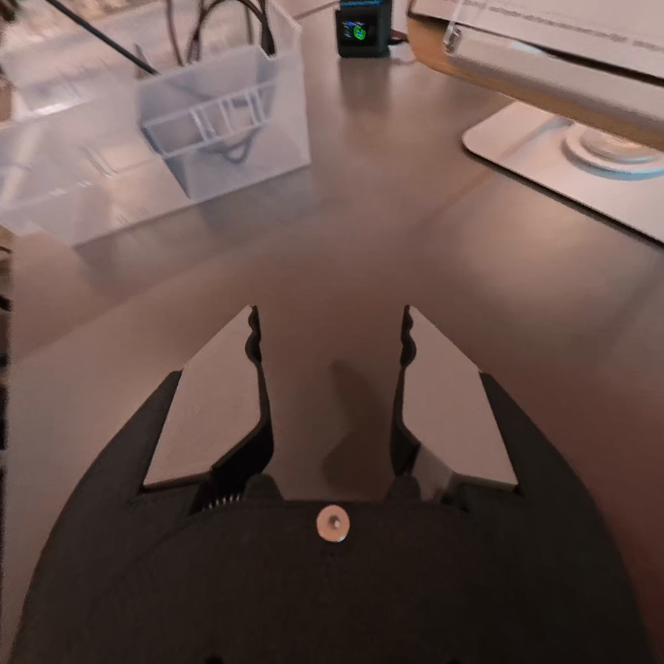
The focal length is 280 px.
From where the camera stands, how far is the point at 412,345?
103 millimetres

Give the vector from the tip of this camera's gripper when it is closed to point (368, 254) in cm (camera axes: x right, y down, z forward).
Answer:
(3.0, -5.0, 7.9)

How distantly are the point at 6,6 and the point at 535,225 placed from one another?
4.432 meters

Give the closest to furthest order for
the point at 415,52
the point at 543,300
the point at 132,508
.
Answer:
the point at 132,508, the point at 543,300, the point at 415,52

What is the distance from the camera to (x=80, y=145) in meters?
0.219

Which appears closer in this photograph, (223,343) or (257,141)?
(223,343)

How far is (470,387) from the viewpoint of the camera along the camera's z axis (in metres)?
0.085

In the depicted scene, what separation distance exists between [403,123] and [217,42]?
0.818 feet

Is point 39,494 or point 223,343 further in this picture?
point 39,494

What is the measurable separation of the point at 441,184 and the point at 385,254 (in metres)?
0.099

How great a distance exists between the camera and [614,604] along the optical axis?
44 millimetres

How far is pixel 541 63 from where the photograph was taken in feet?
0.518

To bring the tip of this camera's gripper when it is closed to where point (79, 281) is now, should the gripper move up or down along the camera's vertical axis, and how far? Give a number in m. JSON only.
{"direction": "up", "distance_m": 0.033}

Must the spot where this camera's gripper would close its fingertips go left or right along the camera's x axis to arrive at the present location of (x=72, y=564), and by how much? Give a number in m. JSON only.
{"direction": "left", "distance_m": 0.044}

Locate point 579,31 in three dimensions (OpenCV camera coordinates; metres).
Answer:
(0.137, -0.166, 0.154)

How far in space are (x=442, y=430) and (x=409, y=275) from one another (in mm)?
163

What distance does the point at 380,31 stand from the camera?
38.1 cm

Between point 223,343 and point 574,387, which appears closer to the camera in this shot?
point 223,343

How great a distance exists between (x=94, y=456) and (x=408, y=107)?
451 millimetres

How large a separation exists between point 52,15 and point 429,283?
4.681 feet

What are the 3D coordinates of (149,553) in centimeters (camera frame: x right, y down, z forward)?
(-3.0, 3.7, 4.6)

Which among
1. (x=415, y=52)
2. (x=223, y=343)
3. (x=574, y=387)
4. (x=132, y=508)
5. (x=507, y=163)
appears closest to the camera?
(x=132, y=508)

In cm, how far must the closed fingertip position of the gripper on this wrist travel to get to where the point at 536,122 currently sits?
31.2

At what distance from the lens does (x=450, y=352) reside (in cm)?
9.9

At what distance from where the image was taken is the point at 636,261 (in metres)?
0.196

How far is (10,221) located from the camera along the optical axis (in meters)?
0.246

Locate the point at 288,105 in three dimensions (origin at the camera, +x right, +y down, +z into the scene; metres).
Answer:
(-0.038, -0.201, 0.247)
